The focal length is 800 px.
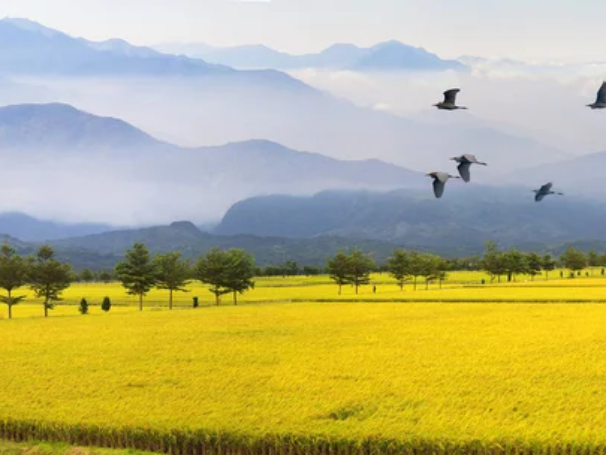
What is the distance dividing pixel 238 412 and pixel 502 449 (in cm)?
890

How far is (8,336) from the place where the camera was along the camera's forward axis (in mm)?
54294

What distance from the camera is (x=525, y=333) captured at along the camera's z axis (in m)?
47.6

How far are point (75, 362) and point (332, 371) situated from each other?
43.1 feet

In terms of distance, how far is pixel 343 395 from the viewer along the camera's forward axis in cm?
2875

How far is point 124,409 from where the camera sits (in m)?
27.2

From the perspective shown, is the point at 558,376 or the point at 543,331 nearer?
the point at 558,376

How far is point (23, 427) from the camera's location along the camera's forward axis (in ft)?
85.3

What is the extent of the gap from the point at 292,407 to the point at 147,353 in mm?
17009

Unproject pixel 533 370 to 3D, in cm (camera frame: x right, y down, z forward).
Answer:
(961, 597, 3309)

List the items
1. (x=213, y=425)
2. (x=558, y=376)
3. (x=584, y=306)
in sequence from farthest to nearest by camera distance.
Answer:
(x=584, y=306)
(x=558, y=376)
(x=213, y=425)

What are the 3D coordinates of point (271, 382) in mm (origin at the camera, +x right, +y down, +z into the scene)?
(-1240, 6139, 31740)

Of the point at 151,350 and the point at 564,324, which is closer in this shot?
the point at 151,350

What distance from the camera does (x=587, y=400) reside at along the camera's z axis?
1055 inches

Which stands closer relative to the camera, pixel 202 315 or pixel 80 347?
pixel 80 347

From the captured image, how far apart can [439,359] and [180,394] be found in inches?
509

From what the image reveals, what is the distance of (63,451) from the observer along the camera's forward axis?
24.5 m

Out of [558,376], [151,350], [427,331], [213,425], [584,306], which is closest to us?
[213,425]

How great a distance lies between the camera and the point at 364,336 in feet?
160

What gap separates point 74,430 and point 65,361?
49.0ft

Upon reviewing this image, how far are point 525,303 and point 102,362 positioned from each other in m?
49.1

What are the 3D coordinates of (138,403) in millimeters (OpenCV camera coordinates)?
(-5749, 6151, 28160)

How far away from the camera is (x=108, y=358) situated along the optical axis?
4048 cm
